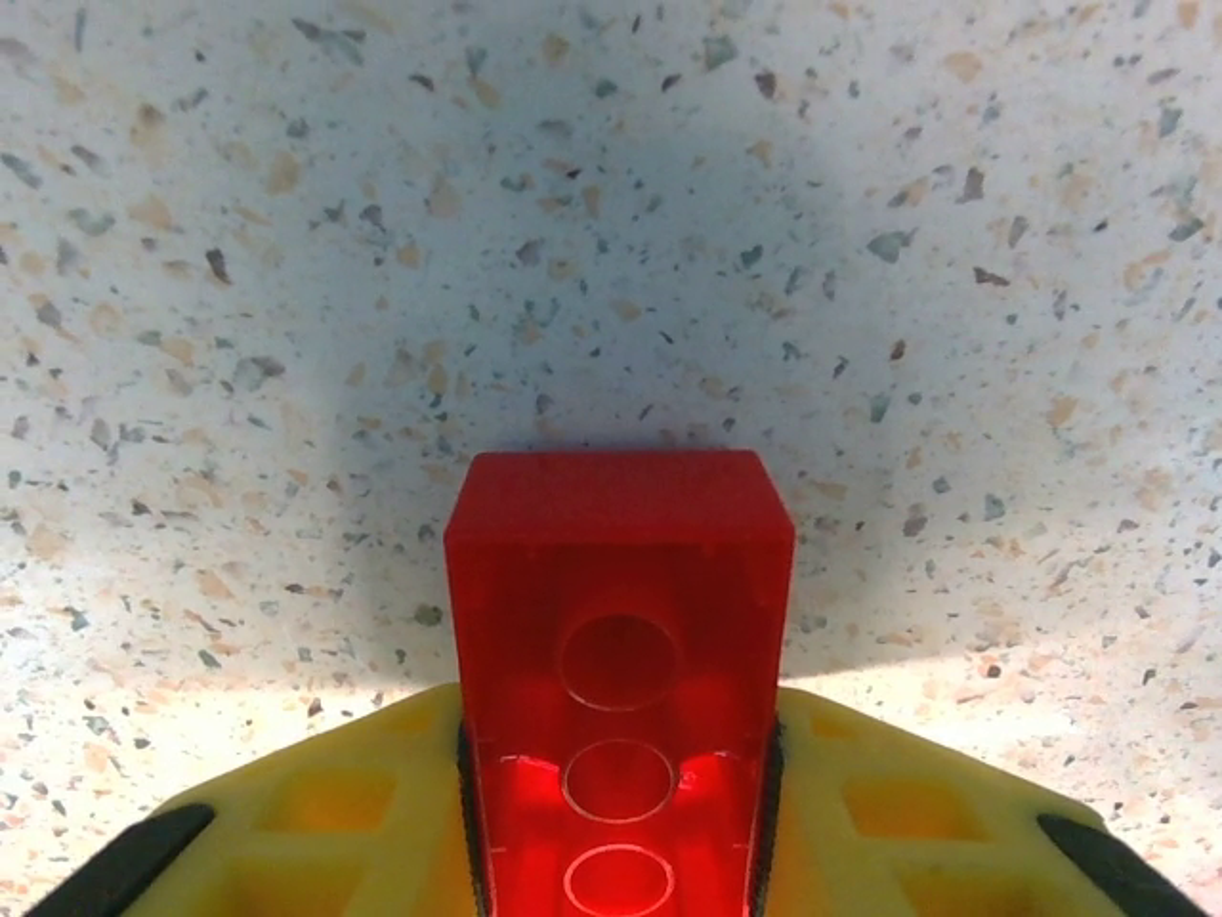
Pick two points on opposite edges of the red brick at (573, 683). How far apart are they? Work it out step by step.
True size ≈ 3.1 cm
Edges: (463, 683), (776, 683)
Size in the image = 776 - 463 = 313 px
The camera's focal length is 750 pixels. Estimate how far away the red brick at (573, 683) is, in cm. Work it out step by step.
Depth = focal length · true size / size in the image = 750 · 3.1 / 313 = 7.4 cm
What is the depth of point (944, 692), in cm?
10.2
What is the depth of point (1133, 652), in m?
0.100
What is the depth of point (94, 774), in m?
0.106
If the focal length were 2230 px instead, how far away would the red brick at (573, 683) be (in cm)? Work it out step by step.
Depth = focal length · true size / size in the image = 2230 · 3.1 / 313 = 22.1 cm
